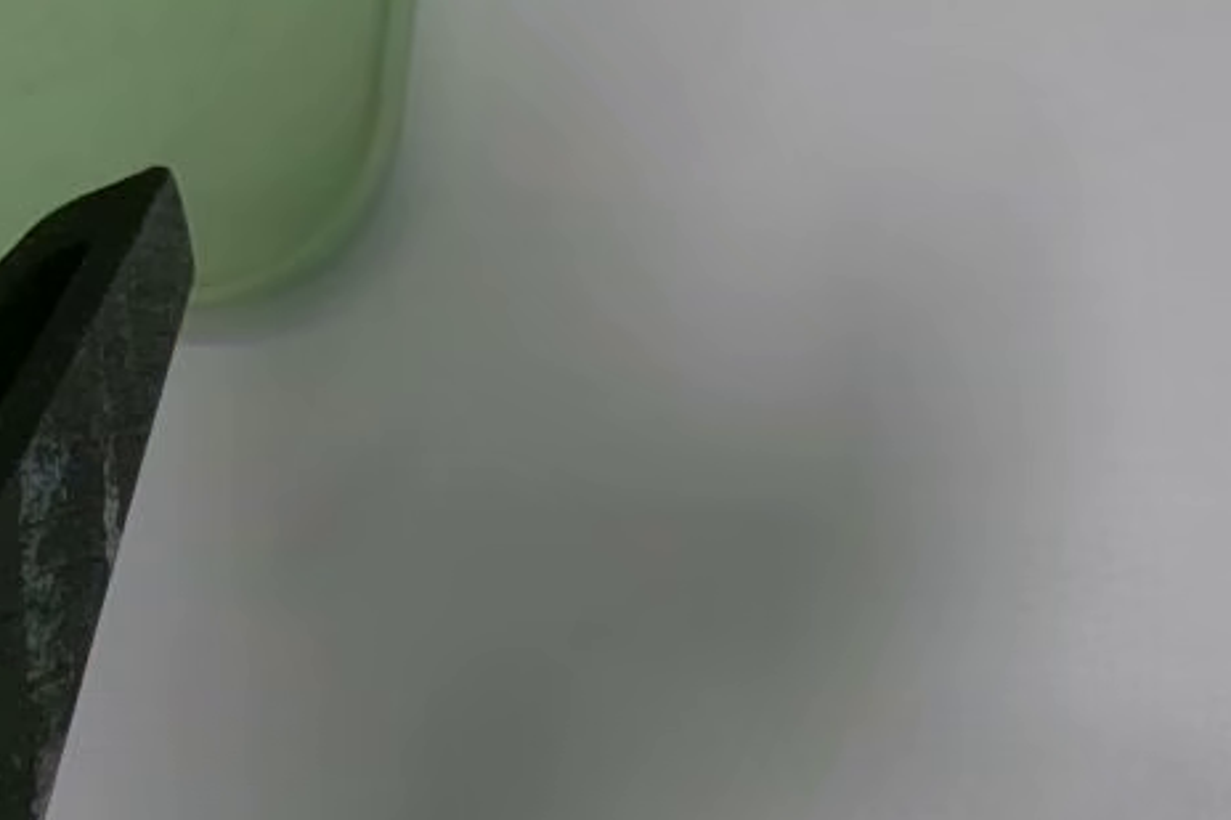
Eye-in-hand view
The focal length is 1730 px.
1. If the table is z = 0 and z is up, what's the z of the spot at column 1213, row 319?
About 0.0 cm
